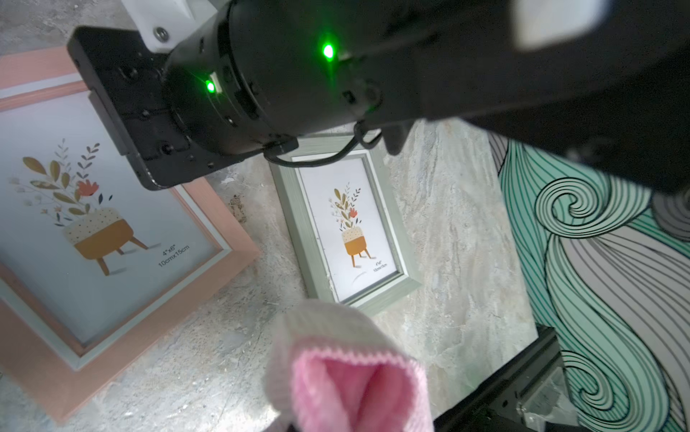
- How far off is the point at (151,194) from whoever took this picture in millimeters?
- 195 mm
- How far away from the viewer does the point at (415,201) sit in millimeters?
- 363 mm
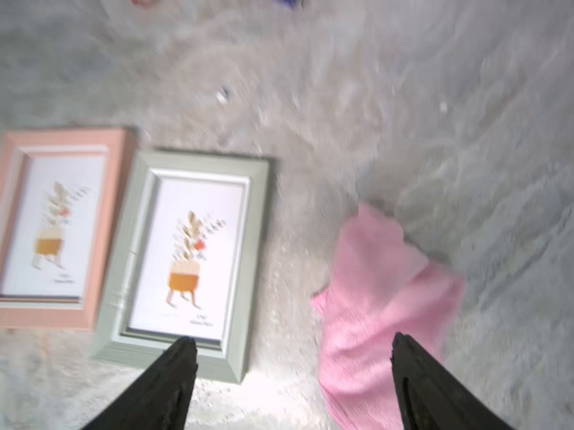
- How far off is the point at (490,77) from whoever took this picture in millimeters?
- 272 mm
- How far away from the viewer does the point at (175,232) sit in millimeters?
- 252 mm
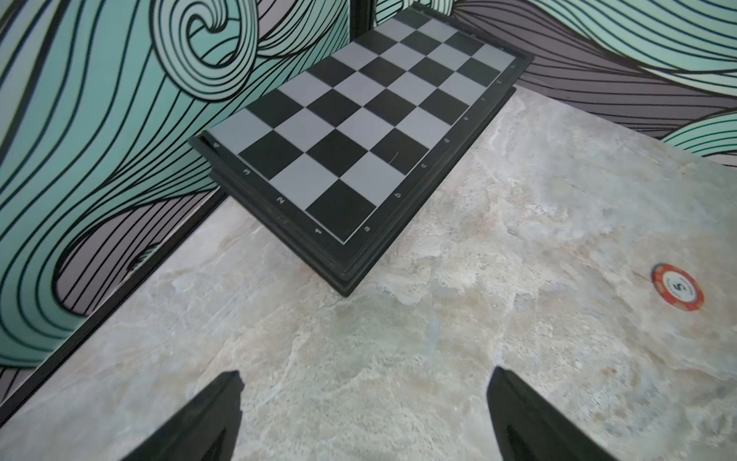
- How far off is the point at (157,349) from whoever took this picture in millimeters?
- 187 mm
- How far away from the viewer does the point at (166,29) sit in millimeters?
- 196 mm
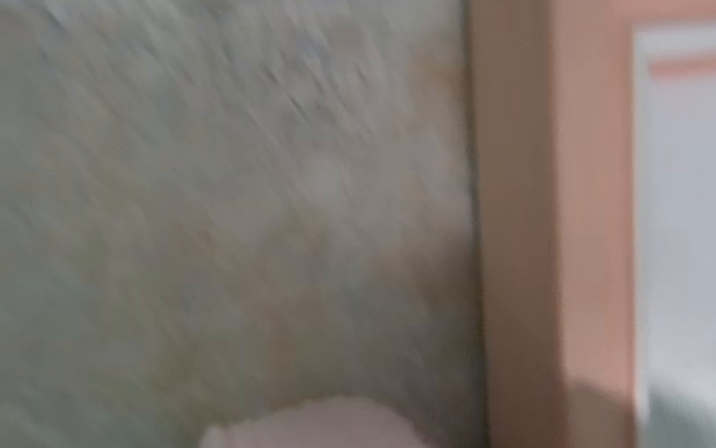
- How far off is the point at (620,176) from whoever took this picture in millimeters?
- 96 mm
- How far away from the viewer does the point at (330,268) sit in millimeters?
- 98 mm
